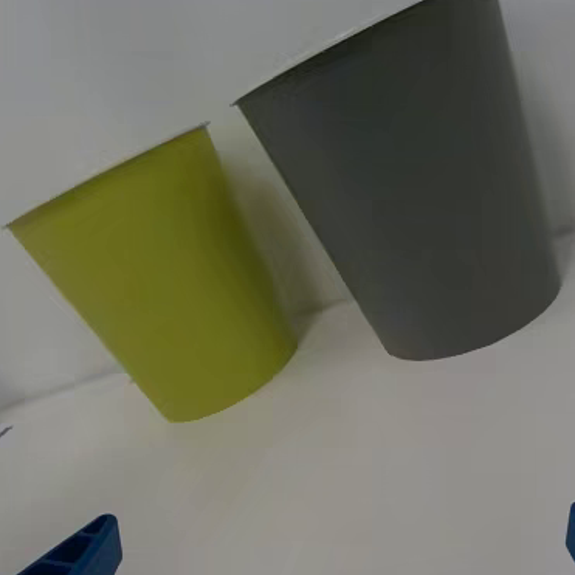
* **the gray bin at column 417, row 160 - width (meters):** 0.17
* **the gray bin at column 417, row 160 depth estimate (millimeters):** 390
